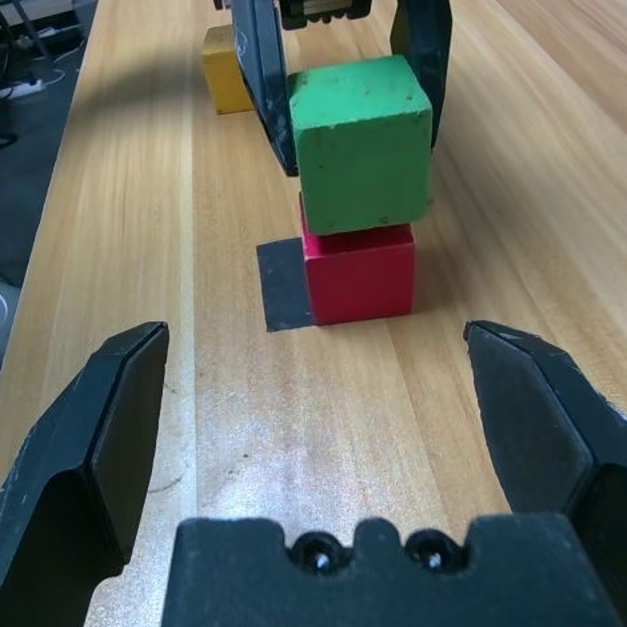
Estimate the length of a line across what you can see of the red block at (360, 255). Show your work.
Real span ≈ 3.9 cm
Edges: (304, 260), (413, 251)
Span in pixels = √((413 - 304)² + (260 - 251)²) = 109 px
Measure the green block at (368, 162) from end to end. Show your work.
Real span ≈ 5.7 cm
Edges: (354, 63), (377, 225)
Span in pixels = √((377 - 354)² + (225 - 63)²) = 164 px
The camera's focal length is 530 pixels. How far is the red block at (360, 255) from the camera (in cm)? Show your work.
Depth = focal length · real span / span in pixels = 530 · 3.9 / 109 = 19.0 cm
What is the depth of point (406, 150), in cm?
16.0
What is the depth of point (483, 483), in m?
0.17
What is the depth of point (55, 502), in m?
0.07
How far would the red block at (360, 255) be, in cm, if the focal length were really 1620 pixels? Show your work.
Depth = focal length · real span / span in pixels = 1620 · 3.9 / 109 = 58.0 cm
